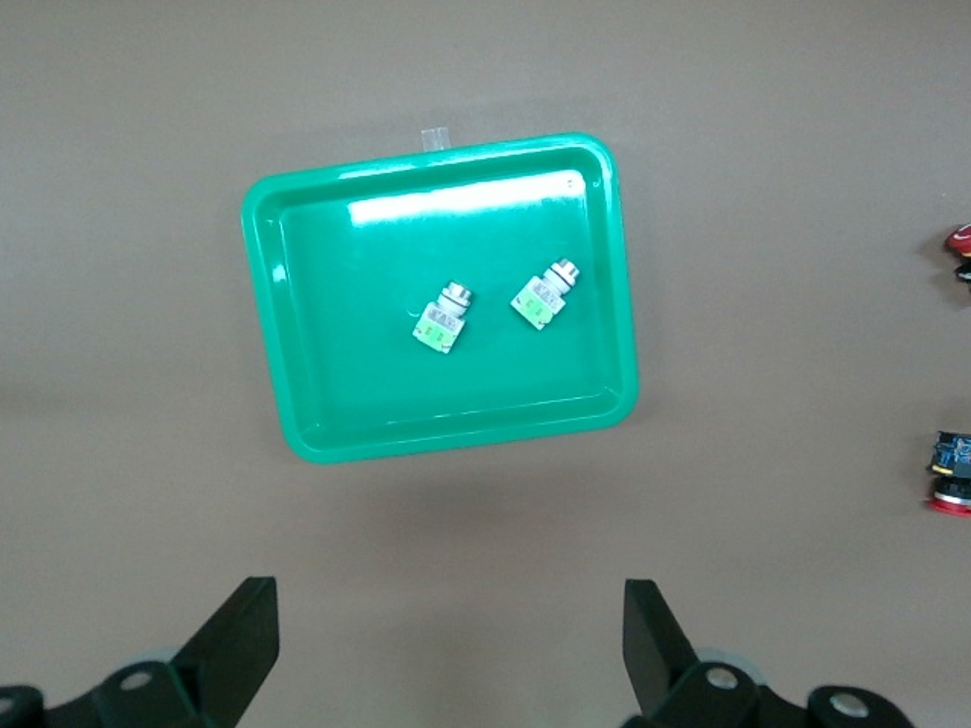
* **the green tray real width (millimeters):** 328
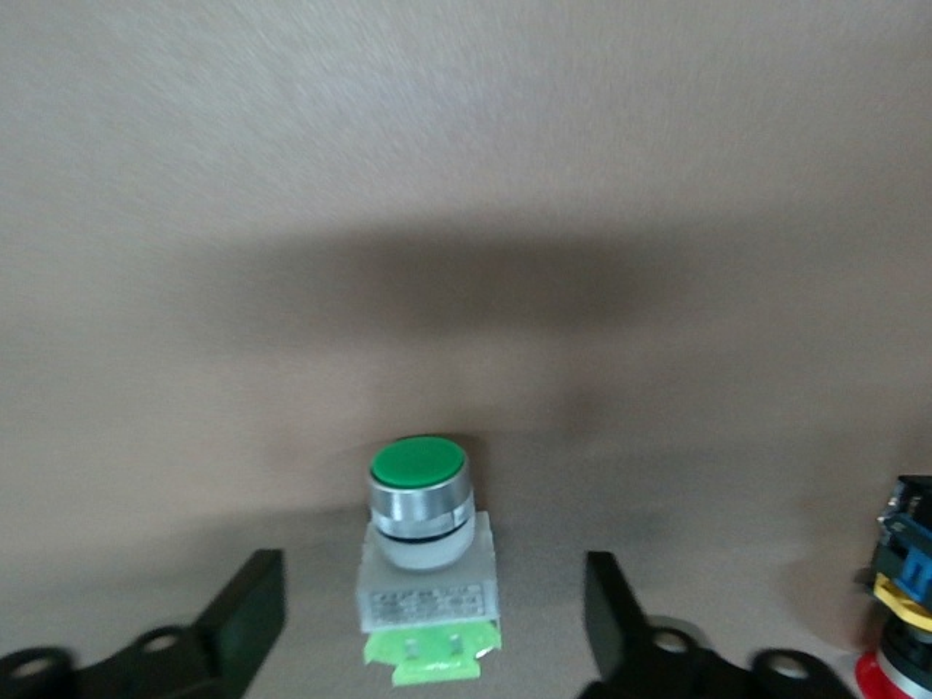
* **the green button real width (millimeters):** 24
